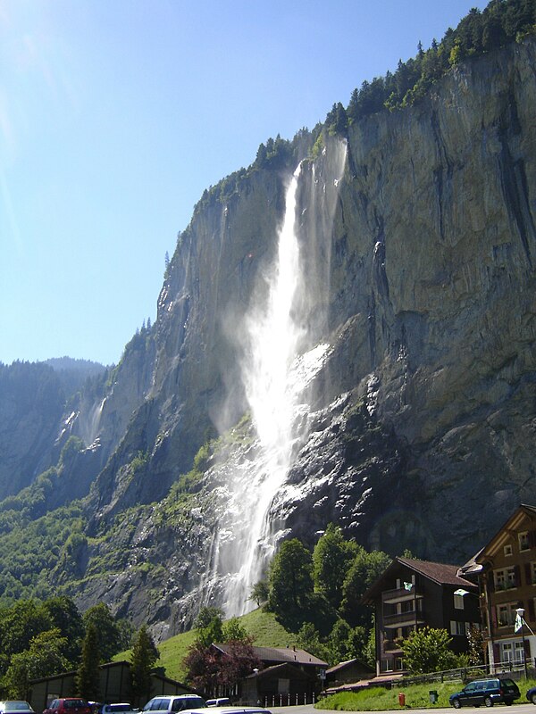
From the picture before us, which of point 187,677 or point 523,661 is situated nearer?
point 523,661

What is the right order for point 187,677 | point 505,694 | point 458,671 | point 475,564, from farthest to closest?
point 187,677
point 475,564
point 458,671
point 505,694

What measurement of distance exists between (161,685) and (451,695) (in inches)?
1182

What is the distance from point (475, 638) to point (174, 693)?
2376 centimetres

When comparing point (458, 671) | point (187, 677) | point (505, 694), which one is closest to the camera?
point (505, 694)

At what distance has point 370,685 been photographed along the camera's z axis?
6050cm

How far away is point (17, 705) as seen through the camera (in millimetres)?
40844

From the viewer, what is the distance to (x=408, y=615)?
68.4 m

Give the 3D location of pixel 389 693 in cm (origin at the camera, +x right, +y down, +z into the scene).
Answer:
(711, 1961, 4759)

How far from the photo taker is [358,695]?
49938mm

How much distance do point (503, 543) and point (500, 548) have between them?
1.30 ft

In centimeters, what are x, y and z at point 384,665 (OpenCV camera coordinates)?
(1010, 2675, 7075)

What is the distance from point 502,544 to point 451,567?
51.4 feet

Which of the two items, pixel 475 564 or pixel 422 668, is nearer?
pixel 422 668

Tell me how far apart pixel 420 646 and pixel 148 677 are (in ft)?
70.1

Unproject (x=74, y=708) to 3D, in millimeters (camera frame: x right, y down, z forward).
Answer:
(-10121, 18395, 42719)

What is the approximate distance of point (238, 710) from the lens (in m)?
23.3

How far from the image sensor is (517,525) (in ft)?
193

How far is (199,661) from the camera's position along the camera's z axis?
238 feet

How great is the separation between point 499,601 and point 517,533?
504 centimetres

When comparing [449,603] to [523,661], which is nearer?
[523,661]

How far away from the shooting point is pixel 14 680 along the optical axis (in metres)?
79.3

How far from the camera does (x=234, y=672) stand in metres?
69.7
